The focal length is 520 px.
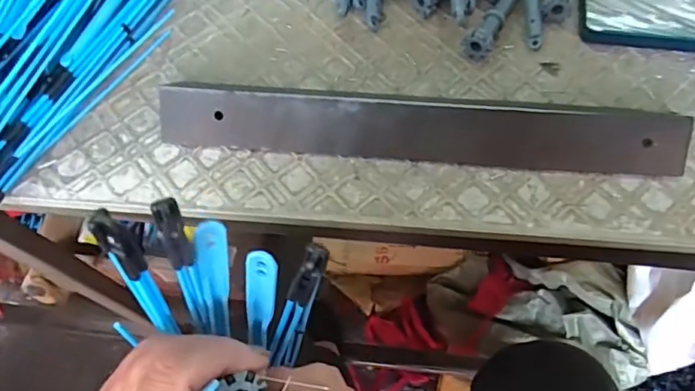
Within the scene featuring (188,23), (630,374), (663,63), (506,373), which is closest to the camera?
(663,63)

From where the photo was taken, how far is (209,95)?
0.325 metres

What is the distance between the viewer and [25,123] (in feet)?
1.053

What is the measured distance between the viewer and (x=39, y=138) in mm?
329

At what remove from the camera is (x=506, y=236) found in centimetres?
30.4

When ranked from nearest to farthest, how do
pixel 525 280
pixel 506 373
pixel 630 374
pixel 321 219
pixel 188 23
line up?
pixel 321 219 → pixel 188 23 → pixel 506 373 → pixel 630 374 → pixel 525 280

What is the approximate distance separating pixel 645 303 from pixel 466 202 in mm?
592

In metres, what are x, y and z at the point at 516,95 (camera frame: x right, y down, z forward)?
(0.111, -0.066, 0.342)

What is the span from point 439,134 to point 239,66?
148mm

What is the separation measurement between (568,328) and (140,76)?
77.2cm

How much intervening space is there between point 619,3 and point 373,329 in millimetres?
774

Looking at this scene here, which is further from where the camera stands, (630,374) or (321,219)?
(630,374)

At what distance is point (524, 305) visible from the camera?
92.6 centimetres

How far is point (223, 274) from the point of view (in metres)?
0.217

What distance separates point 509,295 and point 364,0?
0.708 metres

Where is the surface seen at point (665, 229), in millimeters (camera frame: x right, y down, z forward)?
(183, 20, 294)

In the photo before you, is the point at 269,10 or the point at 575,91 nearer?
the point at 575,91

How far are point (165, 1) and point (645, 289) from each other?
2.403 ft

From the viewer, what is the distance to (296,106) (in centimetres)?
32.1

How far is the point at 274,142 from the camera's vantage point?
13.09 inches

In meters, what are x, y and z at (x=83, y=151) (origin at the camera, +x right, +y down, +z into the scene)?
(-0.168, -0.028, 0.341)

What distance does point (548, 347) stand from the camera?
0.476 metres
